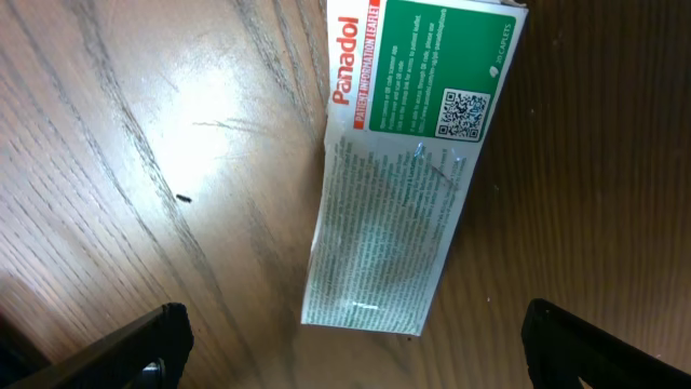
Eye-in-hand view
[request] The Panadol box located at (x=405, y=173) — how far ahead of the fingertips along the approach axis? (Unit: metres) Tell me briefly.
[reply] Roughly 0.028 metres ahead of the tips.
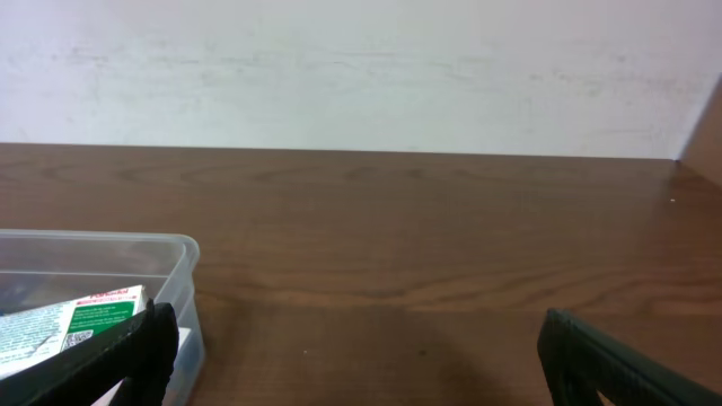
[request] The packet located at (x=80, y=316) — how far ahead of the fingertips along the approach axis? (Unit: metres) Tell me briefly.
[reply] Roughly 0.103 metres ahead of the tips.
